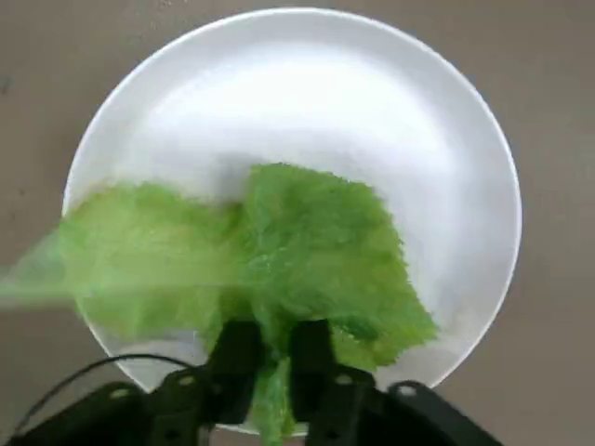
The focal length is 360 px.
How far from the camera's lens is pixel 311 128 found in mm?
143

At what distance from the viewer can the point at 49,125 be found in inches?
5.50

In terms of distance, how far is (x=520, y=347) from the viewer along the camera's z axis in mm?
191

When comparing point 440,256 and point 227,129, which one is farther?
point 440,256

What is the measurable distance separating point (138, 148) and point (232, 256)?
5.3 cm

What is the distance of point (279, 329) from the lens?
132 mm

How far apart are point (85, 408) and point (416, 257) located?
0.437ft

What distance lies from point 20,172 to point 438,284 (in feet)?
0.607

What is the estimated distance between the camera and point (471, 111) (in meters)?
0.133

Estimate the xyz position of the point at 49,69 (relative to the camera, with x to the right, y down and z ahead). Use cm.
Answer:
(-9.4, -5.9, 13.3)

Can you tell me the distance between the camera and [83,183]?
0.431 feet

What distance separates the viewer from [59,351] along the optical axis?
17.2 cm

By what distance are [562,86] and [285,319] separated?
0.489 feet

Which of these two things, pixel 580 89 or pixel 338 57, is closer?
pixel 338 57

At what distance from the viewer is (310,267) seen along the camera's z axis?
136 millimetres

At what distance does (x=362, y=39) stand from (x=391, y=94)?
0.077ft

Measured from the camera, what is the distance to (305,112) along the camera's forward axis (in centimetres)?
14.0

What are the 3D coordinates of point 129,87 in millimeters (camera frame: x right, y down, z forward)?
(-57, -47, 120)

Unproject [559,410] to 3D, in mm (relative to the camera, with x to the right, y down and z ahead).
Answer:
(150, 107, 207)

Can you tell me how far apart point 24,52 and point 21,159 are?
0.132 ft

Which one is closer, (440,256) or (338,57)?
(338,57)
